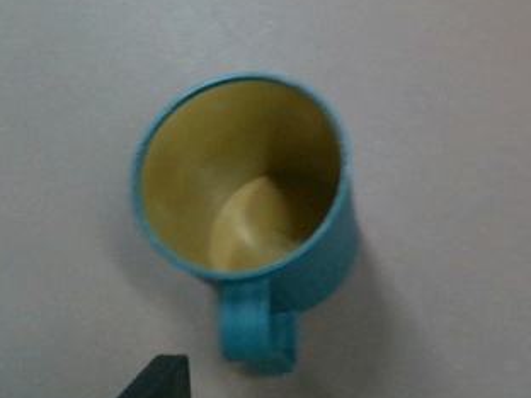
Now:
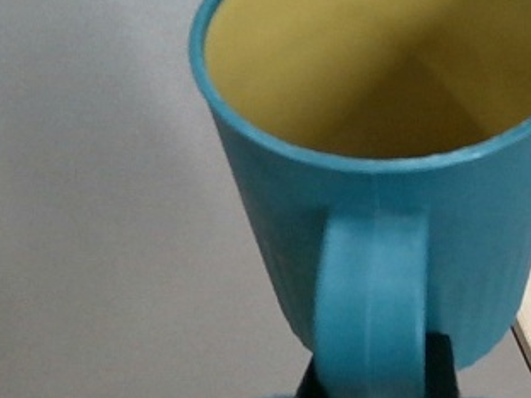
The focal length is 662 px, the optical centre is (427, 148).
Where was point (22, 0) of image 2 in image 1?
out of view
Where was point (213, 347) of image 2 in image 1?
[453, 187]
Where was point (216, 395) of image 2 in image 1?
[482, 238]
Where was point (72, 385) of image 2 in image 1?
hidden
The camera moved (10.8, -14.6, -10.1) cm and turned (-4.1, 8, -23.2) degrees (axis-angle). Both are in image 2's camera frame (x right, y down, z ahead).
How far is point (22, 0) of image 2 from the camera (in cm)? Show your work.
Match in image 1: out of view, so can't triangulate
Depth by eye ≈ 47.3 cm
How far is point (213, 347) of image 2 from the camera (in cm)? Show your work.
Match in image 1: (453, 187)
Lens distortion: small
Without the rotation = (453, 187) rotated by (4.1, -8, 23.2) degrees = (355, 129)
Disparity in y = 129 − 347 = -218 px
Pixels from centre = 129 − 148 = -19 px
Depth = (focal length × move down − pixels from centre × move ahead) ÷ disparity = (662 × (-14.6) − (-19) × (-10.1)) ÷ (-218) = (-9665.2 − 191.9) ÷ (-218) = -9857.1 ÷ (-218) = 45.2 cm
